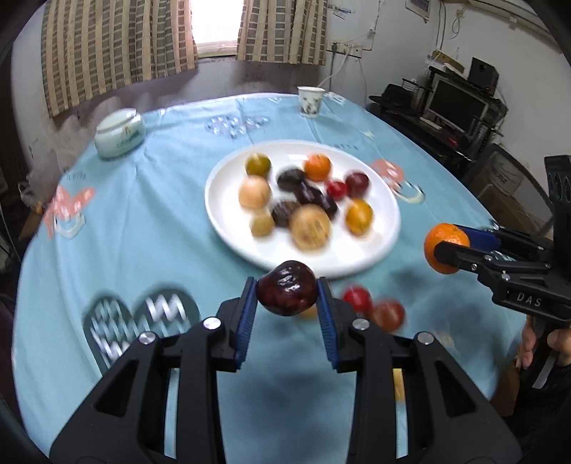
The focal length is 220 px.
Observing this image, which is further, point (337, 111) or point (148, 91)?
point (148, 91)

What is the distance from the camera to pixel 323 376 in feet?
0.520

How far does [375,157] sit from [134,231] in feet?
1.495

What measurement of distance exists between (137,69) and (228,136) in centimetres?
73.9

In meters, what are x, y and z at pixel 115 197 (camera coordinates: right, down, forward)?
(-0.286, -0.049, 0.286)

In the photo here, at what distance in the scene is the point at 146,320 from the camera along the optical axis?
17.3 centimetres

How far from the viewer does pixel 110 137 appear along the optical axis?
1.090ft

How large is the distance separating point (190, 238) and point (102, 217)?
17.2 cm

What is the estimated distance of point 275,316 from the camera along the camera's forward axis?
0.196m

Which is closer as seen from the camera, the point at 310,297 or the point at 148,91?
the point at 310,297

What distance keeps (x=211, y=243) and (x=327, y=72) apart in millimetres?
1278

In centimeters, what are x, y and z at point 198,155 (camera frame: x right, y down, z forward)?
(-16.7, -13.7, 38.3)

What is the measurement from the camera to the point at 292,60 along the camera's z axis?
2.674 feet

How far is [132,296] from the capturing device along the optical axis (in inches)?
7.36

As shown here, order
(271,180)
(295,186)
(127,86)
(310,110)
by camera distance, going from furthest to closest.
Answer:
(127,86) → (310,110) → (271,180) → (295,186)

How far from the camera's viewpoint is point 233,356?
62mm

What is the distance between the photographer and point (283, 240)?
25.4 cm

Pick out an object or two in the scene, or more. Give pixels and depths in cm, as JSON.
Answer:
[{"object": "plum", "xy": [287, 288], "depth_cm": 10.0}, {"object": "plate", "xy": [357, 266], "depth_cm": 20.3}]
